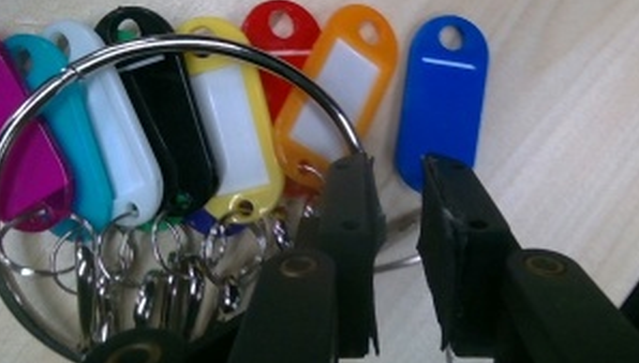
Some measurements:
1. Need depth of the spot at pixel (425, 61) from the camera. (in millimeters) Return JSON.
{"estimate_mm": 117}
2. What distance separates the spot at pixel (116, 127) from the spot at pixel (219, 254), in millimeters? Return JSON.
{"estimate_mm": 36}
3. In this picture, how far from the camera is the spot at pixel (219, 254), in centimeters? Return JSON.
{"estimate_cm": 10.8}
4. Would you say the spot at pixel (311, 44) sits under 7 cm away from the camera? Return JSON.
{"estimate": false}
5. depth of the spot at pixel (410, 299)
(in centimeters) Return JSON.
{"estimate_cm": 13.2}
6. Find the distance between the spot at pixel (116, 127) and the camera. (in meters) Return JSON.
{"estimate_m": 0.102}
